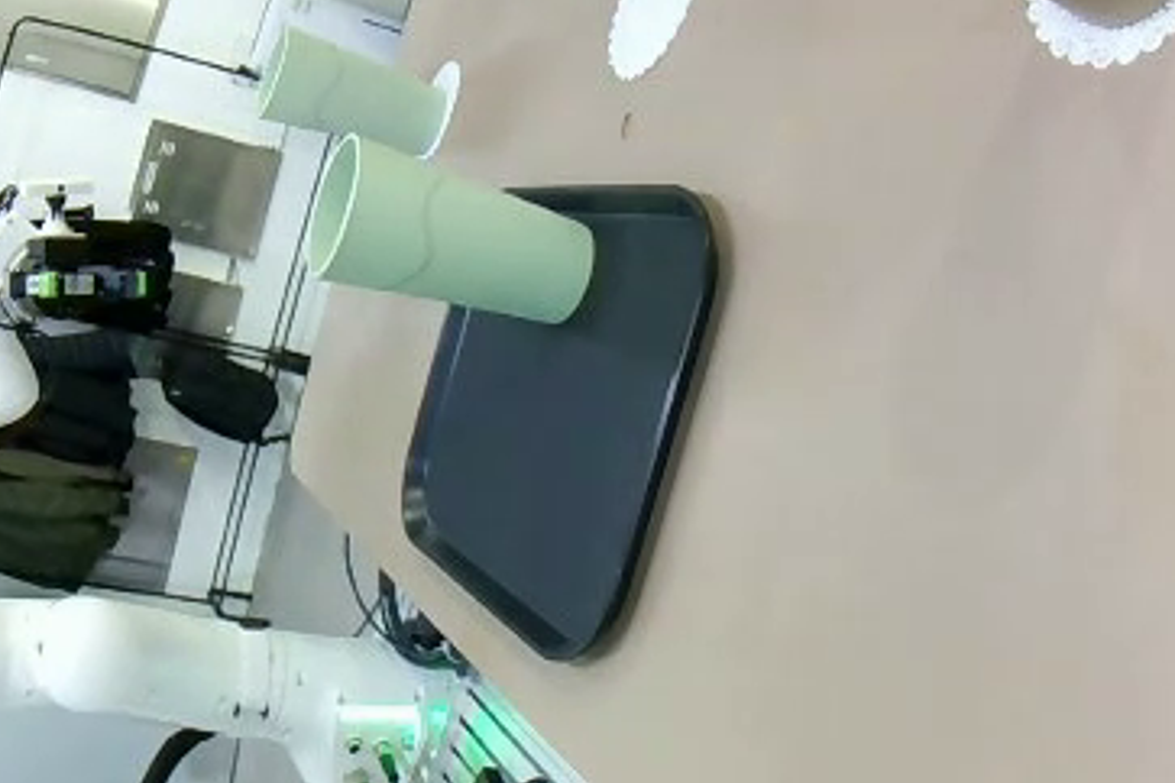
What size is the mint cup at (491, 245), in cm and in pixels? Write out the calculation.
True size ≈ 17.1 cm
Edges: (318, 202), (591, 270)
Size in the image = √((591 − 318)² + (270 − 202)²) = 281 px
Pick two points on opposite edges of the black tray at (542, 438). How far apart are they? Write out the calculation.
True size ≈ 26.4 cm
Edges: (492, 613), (616, 188)
Size in the image = √((616 − 492)² + (613 − 188)²) = 443 px
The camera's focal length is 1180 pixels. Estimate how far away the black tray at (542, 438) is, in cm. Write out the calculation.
Distance from the camera = focal length × true size / size in the image = 1180 × 26.4 / 443 = 70.3 cm
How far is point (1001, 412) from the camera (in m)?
0.400
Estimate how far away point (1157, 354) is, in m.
0.342
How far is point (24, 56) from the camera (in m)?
3.851
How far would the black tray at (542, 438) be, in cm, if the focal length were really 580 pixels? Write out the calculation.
Distance from the camera = focal length × true size / size in the image = 580 × 26.4 / 443 = 34.6 cm
